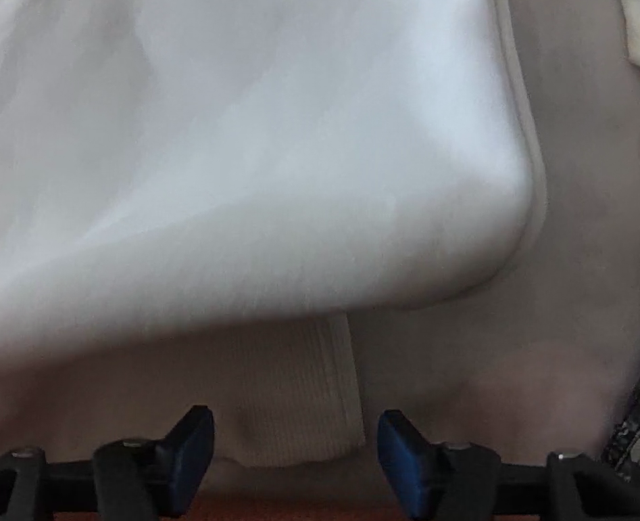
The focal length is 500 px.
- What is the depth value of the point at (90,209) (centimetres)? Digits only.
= 18.6
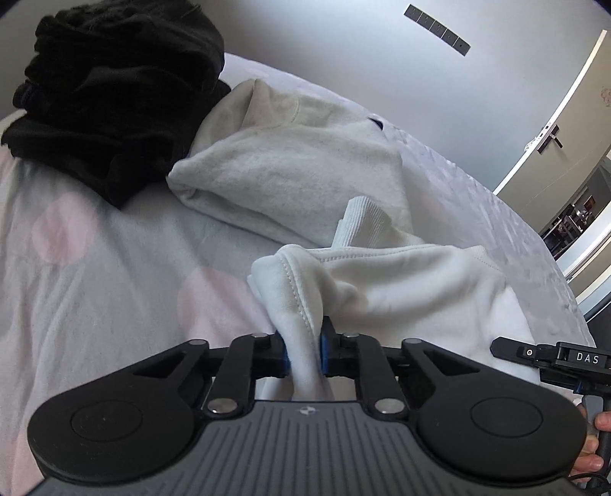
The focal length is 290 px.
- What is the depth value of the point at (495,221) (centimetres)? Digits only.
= 71.1
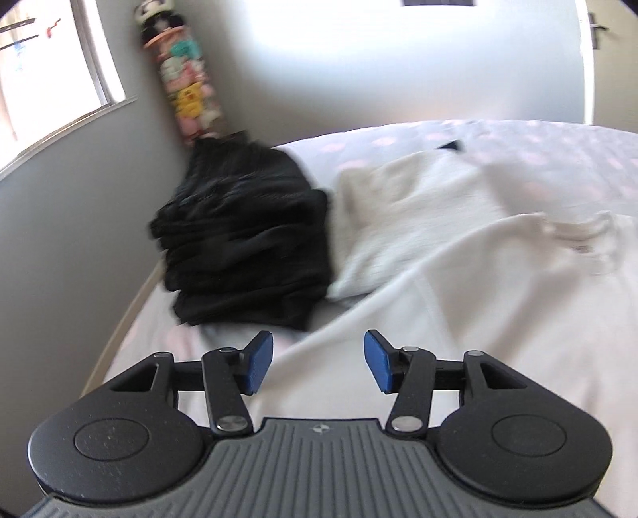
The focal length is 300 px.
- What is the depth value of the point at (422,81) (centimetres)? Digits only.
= 138.0
